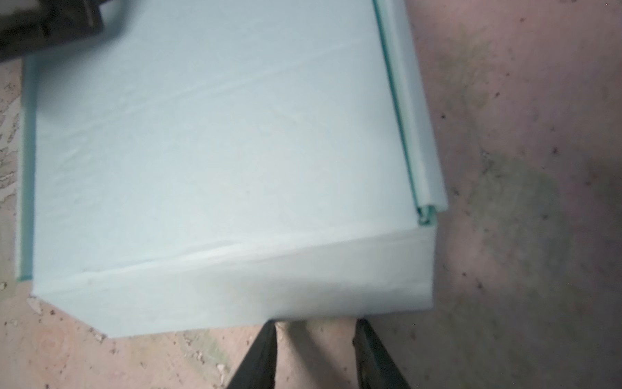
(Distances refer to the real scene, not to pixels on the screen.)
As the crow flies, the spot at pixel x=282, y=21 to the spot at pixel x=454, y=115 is 7.5 cm.
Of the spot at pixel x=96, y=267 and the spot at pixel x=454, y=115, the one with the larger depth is the spot at pixel x=454, y=115.
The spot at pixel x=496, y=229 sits 8.9 cm from the camera.
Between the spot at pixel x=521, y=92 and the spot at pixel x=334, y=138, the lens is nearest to the spot at pixel x=334, y=138.
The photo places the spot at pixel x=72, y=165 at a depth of 8.3 cm.
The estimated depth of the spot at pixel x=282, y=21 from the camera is 7.4 cm.
